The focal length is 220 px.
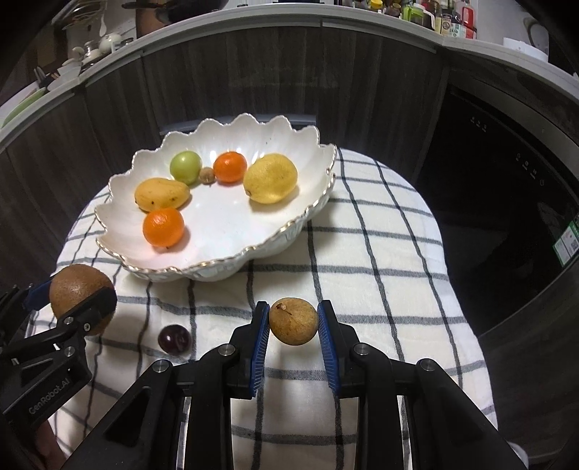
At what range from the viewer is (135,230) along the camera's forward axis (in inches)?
8.64

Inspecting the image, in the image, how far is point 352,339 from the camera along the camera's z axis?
0.264ft

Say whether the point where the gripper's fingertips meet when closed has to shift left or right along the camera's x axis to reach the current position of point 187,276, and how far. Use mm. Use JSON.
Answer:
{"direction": "left", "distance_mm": 77}

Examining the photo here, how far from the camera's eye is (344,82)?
52.4 centimetres

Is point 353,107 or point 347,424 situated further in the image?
point 353,107

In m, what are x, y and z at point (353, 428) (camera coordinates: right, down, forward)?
(0.045, 0.134, 0.121)

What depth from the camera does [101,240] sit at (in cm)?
15.1

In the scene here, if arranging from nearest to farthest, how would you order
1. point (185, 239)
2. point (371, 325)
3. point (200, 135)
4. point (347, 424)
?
1. point (347, 424)
2. point (371, 325)
3. point (185, 239)
4. point (200, 135)

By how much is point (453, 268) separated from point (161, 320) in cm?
69.2

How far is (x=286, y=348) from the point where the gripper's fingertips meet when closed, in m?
0.057

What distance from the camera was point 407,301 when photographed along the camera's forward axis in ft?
0.621

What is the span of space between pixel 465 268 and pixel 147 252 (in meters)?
0.742

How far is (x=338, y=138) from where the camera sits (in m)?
0.680

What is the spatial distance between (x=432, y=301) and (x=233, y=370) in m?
0.200

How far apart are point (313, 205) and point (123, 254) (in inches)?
7.17

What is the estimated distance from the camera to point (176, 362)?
0.151 metres

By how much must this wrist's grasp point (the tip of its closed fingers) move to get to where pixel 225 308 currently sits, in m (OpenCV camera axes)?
(-0.061, 0.017, 0.057)

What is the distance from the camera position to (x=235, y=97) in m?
0.582

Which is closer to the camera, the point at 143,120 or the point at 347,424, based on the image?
the point at 347,424

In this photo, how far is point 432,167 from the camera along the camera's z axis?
2.002 feet

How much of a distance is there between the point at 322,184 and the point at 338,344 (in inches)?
6.32

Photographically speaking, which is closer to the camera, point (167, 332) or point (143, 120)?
point (167, 332)

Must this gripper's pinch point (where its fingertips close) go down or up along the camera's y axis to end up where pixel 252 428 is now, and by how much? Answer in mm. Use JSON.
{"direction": "down", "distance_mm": 96}

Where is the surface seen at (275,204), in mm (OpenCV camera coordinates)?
(-20, -52, 257)

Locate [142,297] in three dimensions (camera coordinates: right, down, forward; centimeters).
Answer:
(-15.5, 5.0, 18.8)

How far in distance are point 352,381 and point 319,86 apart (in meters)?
0.722

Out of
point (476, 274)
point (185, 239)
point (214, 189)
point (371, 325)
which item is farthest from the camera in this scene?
point (476, 274)
